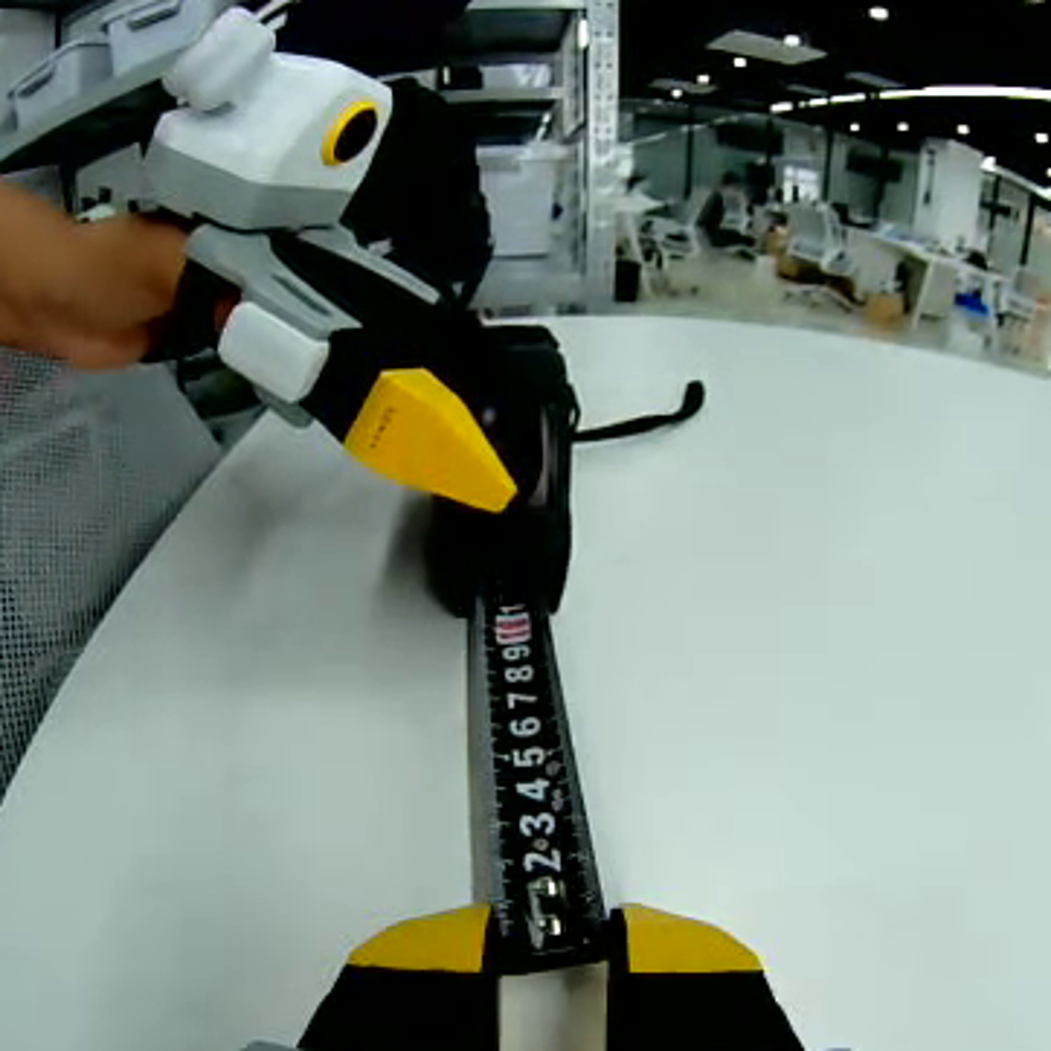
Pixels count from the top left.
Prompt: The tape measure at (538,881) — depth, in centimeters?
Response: 12.0 centimeters.

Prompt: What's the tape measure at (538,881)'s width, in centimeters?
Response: 2.3 centimeters.

